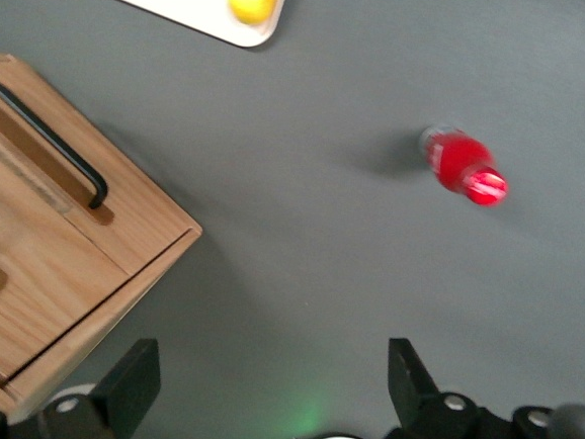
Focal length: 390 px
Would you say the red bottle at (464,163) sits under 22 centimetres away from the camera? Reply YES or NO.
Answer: NO
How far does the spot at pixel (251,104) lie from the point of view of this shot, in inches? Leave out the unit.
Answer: 19.2
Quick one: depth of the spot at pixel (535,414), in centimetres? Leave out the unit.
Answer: 9.1
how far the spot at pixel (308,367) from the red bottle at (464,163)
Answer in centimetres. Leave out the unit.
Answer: 42.0
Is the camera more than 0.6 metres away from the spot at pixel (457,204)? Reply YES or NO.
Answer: NO
